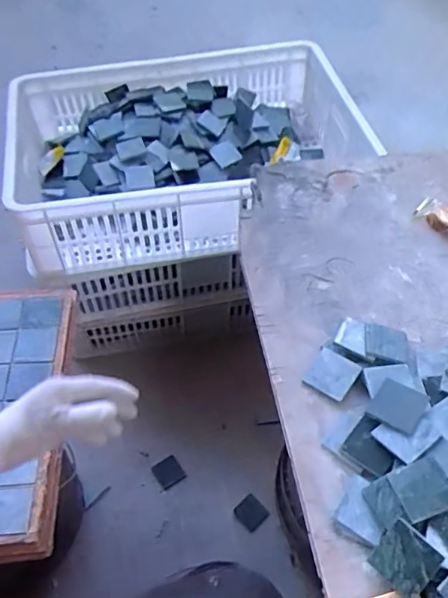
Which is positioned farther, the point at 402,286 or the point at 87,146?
the point at 87,146

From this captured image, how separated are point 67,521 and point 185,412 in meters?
0.32

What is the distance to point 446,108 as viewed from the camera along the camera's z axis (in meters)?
1.69

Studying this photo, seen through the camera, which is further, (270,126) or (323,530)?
(270,126)

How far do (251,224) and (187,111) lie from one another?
39.5cm

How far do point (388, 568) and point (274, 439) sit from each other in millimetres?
641

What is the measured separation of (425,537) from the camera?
449 mm

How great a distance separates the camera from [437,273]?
694 mm

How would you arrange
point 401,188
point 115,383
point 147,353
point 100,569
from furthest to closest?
point 147,353 → point 100,569 → point 401,188 → point 115,383

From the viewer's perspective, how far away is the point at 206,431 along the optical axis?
1.10 meters

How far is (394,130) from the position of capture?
1.59 metres

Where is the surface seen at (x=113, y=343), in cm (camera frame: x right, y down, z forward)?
(-23.8, 9.8, 115.1)

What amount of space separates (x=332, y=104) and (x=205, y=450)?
724 mm

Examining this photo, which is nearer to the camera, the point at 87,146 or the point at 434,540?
the point at 434,540

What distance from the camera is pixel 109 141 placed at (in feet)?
3.25

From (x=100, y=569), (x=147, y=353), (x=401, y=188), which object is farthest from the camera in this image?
(x=147, y=353)

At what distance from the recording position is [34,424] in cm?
45.9

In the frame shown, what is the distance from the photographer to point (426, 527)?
45.5 cm

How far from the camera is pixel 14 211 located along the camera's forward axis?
30.66 inches

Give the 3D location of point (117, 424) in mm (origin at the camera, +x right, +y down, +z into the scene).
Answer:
(-107, 126, 530)

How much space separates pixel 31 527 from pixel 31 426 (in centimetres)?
16.6

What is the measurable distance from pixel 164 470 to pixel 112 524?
0.14 meters

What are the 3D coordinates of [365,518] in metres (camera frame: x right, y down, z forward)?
(0.134, 0.207, 0.479)
